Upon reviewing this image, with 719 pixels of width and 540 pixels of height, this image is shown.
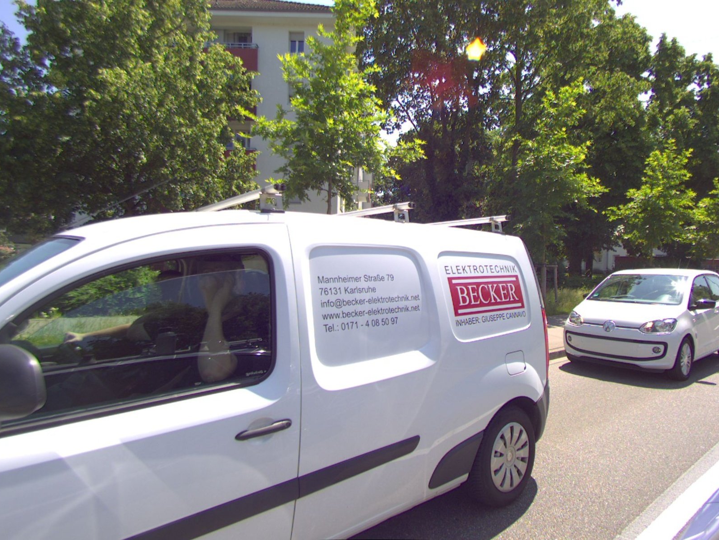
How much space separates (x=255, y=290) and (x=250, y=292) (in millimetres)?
34

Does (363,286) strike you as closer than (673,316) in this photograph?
Yes

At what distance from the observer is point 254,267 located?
83.4 inches

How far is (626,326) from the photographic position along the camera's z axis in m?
5.99

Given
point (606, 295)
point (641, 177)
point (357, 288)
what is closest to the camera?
point (357, 288)

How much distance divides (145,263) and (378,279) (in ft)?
3.59

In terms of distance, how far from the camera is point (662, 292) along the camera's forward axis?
8086mm

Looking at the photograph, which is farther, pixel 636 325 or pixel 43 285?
pixel 636 325

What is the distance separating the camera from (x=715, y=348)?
21.3ft

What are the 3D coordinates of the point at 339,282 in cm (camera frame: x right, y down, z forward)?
(-9, 6, 211)

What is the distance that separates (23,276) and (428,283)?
5.93 feet

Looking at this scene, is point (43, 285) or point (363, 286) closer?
point (43, 285)

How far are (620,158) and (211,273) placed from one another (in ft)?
102

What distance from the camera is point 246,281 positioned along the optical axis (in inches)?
82.1

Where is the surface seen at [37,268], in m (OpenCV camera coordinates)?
(-1.06, 0.00, 1.51)

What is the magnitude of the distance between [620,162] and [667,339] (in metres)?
21.1

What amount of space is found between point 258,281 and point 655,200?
63.9 ft

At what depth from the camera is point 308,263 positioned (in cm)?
208

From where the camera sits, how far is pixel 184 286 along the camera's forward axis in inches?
67.7

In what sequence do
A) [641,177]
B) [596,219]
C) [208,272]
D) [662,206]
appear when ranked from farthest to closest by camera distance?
1. [596,219]
2. [641,177]
3. [662,206]
4. [208,272]

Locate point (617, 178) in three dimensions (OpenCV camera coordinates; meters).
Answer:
(13.86, -4.73, 23.35)

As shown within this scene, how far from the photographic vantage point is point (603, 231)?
23765 millimetres

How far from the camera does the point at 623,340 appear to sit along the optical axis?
6036 mm
